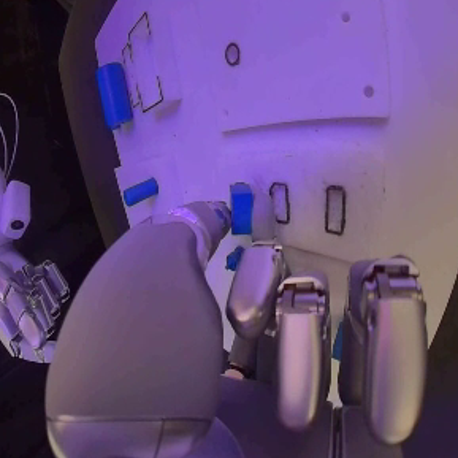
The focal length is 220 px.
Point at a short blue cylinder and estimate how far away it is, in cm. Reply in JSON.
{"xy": [111, 78], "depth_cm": 18.5}
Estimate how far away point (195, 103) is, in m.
0.155
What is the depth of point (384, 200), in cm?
9.5
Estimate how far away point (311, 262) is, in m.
0.140
